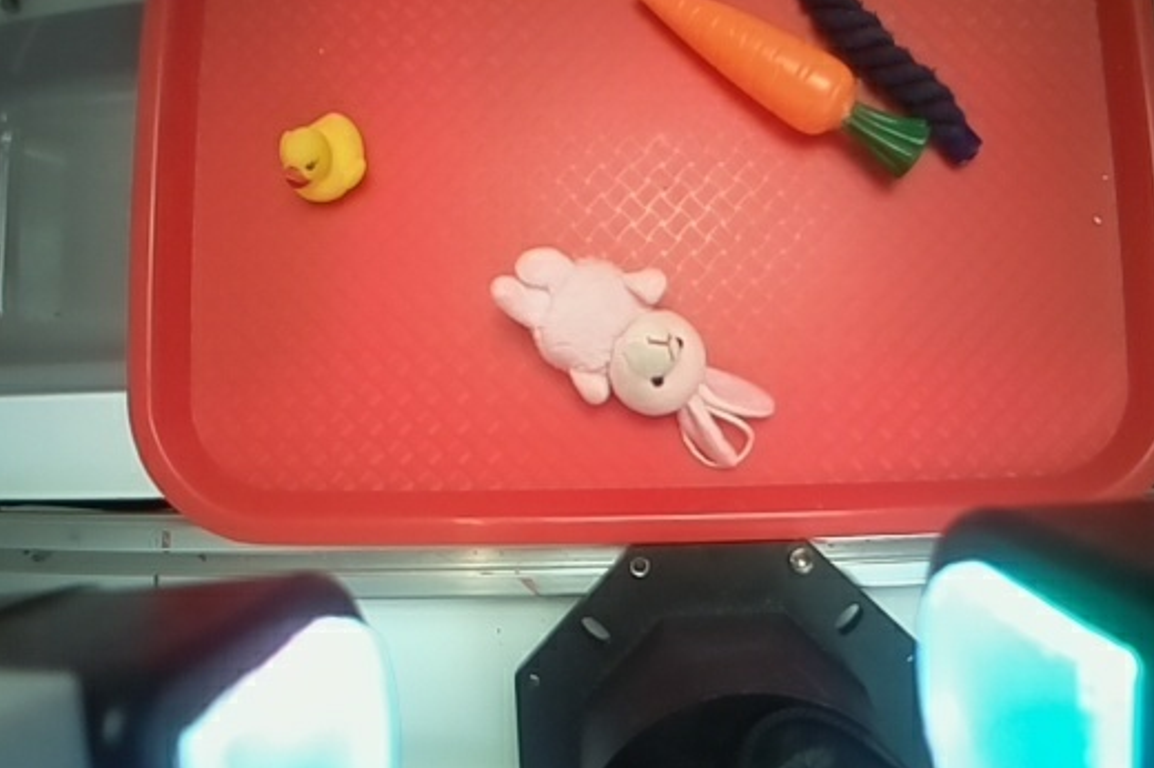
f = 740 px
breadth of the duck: 3.0 centimeters
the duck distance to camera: 27.0 centimeters
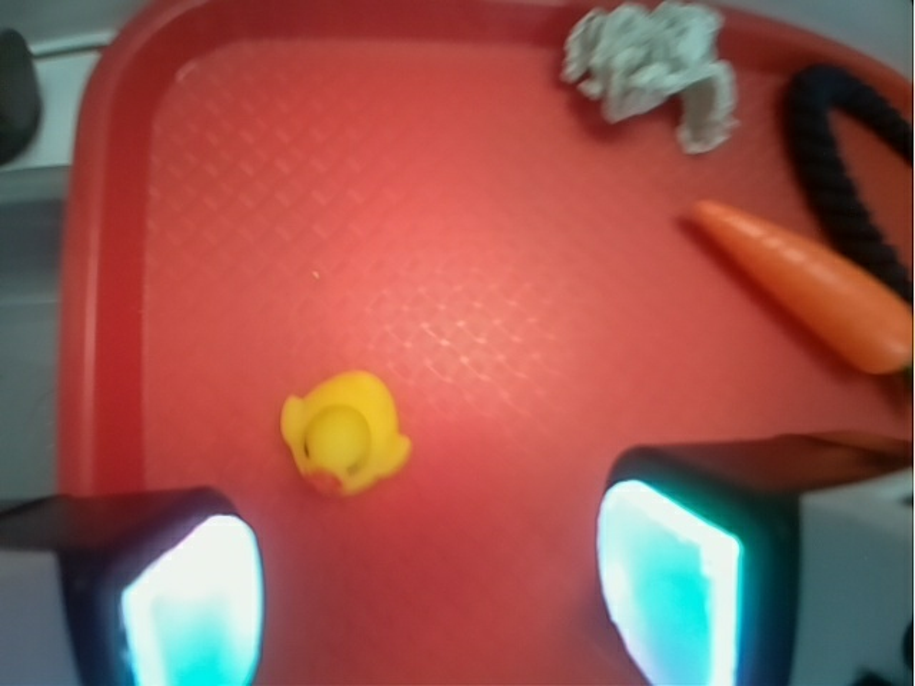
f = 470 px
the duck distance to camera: 11.8 centimeters
